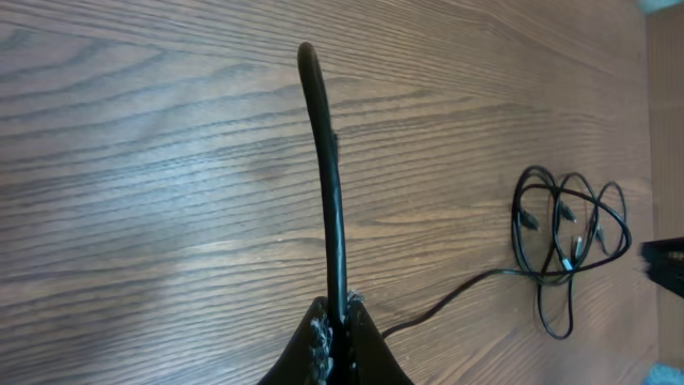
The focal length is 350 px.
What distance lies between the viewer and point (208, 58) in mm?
222

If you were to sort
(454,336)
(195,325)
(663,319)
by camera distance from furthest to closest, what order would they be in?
(663,319) → (454,336) → (195,325)

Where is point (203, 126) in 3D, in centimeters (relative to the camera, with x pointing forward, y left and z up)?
(22.0, 8.8, 4.2)

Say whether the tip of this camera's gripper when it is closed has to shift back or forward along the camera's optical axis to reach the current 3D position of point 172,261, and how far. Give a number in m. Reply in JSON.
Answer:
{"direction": "forward", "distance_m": 0.113}

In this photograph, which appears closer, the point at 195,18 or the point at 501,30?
the point at 195,18

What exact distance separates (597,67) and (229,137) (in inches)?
26.61

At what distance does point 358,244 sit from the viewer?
29.1 centimetres

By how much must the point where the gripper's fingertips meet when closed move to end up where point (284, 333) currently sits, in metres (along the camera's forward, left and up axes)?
(0.155, 0.041, -0.067)

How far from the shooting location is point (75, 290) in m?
0.180

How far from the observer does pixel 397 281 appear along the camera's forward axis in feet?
1.039

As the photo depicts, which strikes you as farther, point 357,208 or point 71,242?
point 357,208

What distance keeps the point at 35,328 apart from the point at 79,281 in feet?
0.088

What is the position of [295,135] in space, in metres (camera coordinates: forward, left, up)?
(0.258, 0.035, 0.043)

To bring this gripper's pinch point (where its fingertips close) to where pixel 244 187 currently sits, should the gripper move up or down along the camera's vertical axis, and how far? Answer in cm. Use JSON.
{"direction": "up", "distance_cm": 3.7}

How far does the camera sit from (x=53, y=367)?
17.5 centimetres

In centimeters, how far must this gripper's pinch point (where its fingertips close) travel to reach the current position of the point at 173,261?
15.2

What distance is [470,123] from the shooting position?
1.266 feet

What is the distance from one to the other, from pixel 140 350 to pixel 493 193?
14.72 inches

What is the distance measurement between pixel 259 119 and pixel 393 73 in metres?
0.142

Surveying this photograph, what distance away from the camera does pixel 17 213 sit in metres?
0.168

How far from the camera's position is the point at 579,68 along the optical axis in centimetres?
56.3

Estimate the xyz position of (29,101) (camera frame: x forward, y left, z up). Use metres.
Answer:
(0.171, 0.156, 0.046)

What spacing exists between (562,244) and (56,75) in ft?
1.980

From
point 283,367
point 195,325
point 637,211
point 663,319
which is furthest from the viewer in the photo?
point 663,319

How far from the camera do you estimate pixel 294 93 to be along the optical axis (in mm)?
258

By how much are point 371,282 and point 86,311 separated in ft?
0.652

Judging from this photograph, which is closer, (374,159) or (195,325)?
(195,325)
